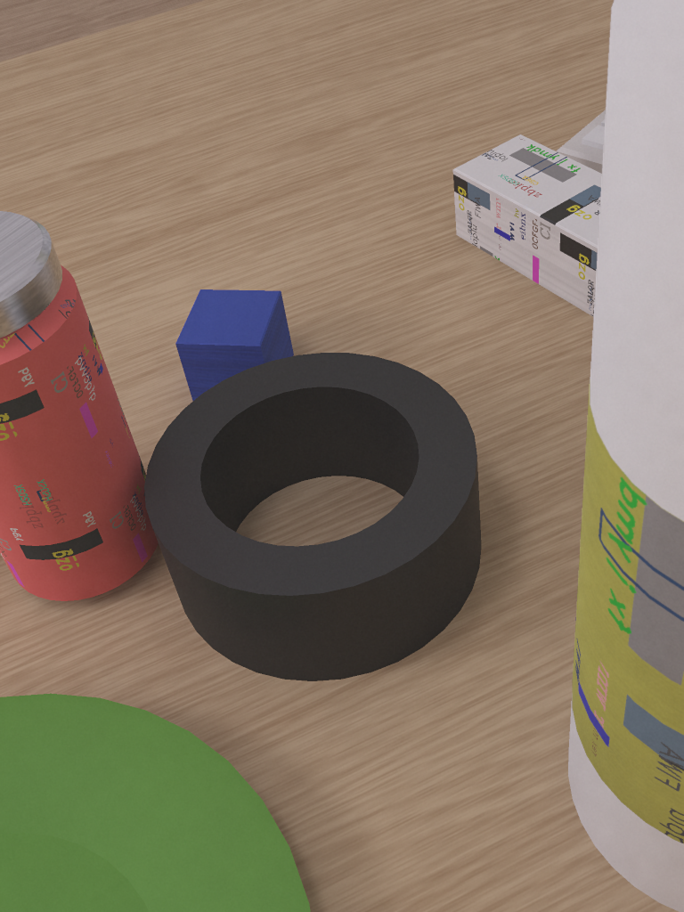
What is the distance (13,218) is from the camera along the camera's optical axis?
0.330 meters

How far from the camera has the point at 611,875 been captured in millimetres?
301

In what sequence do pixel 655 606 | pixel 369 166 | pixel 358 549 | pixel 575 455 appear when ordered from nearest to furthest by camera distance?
1. pixel 655 606
2. pixel 358 549
3. pixel 575 455
4. pixel 369 166

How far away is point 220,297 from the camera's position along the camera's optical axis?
0.457 meters

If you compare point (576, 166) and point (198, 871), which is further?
point (576, 166)

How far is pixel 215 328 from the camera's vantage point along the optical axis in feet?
1.451

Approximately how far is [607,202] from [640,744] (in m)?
0.134

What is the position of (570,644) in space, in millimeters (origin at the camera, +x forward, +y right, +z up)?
(357, 77, -63)

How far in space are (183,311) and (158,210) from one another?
9.7cm

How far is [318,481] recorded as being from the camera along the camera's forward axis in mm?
424

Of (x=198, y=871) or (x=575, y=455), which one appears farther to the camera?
(x=575, y=455)

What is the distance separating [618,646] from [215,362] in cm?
25.0

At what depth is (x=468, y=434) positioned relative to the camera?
364 mm

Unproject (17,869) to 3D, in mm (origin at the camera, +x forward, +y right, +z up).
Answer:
(320, -98, -125)

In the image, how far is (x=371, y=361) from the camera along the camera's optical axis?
1.305 feet

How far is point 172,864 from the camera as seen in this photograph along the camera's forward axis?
0.310 meters

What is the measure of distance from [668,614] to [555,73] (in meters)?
0.506

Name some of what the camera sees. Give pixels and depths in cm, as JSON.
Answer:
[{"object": "block", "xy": [232, 335], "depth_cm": 43.8}]
